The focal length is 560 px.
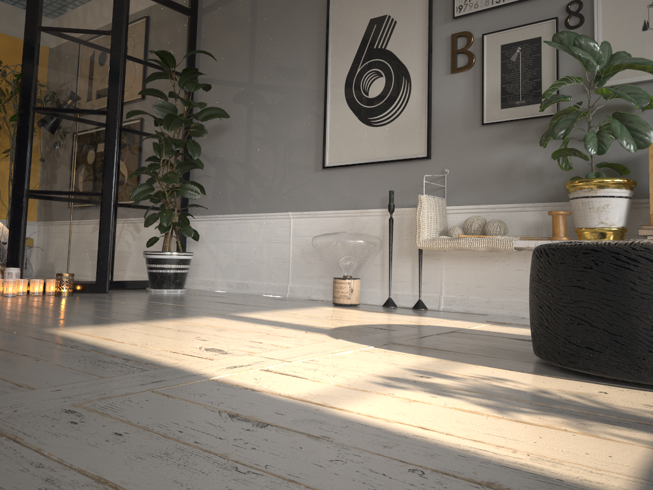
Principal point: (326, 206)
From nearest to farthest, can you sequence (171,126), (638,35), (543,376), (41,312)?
(543,376) < (41,312) < (638,35) < (171,126)

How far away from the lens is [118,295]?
3.72m

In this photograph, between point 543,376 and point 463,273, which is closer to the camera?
point 543,376

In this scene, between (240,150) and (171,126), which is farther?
(240,150)

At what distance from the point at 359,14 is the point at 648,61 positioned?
1.89 m

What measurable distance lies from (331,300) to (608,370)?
246 cm

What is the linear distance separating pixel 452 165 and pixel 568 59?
826 millimetres

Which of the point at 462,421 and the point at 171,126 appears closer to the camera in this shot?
the point at 462,421

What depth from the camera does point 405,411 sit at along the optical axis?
1.05 meters

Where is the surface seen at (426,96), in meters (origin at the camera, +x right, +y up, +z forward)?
(0.60, 0.66, 3.41)

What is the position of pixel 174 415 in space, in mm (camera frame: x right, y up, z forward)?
(-268, -368, 993)

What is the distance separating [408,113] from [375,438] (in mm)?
2788

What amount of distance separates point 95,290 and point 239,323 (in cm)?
174

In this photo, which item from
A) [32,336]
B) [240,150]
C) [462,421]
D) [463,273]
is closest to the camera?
[462,421]

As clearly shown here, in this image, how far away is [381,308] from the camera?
3256 mm

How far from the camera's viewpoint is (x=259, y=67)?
4.38 m

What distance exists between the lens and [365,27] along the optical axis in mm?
3746

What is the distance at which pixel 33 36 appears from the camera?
3.78 meters

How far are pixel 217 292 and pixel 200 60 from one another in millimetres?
2003

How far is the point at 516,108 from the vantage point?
3064mm

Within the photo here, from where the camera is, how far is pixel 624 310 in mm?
1307

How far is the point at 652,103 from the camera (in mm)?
2610

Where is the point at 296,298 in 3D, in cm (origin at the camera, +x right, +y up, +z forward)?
(-21, -63, 389)
